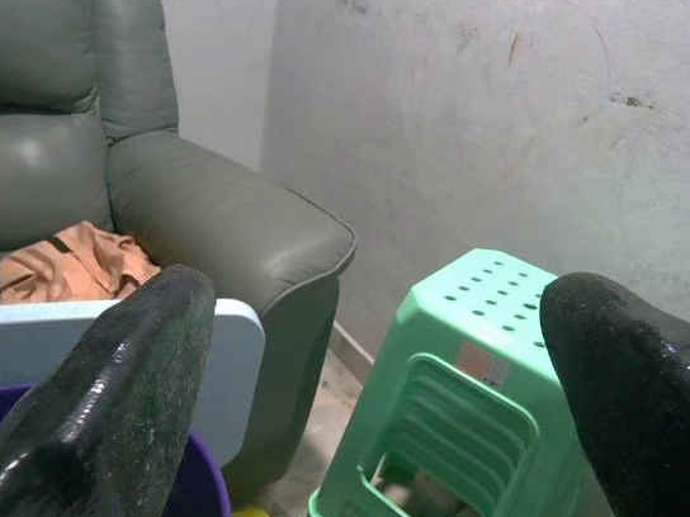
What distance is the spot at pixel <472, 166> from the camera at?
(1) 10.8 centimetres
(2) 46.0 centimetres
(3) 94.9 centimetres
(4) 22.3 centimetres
(3) 94.9 centimetres

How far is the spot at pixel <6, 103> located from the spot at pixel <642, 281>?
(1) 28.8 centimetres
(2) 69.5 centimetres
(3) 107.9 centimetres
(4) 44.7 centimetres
(3) 107.9 centimetres

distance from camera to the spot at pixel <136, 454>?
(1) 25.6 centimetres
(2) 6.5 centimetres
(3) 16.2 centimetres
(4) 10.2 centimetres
(2) 6.5 centimetres

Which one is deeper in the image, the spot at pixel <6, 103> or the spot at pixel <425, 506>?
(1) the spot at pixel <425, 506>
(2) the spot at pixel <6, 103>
(2) the spot at pixel <6, 103>

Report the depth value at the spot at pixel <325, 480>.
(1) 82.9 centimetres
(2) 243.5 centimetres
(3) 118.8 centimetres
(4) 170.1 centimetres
(1) 82.9 centimetres

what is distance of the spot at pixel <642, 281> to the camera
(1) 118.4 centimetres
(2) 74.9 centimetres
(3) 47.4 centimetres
(2) 74.9 centimetres

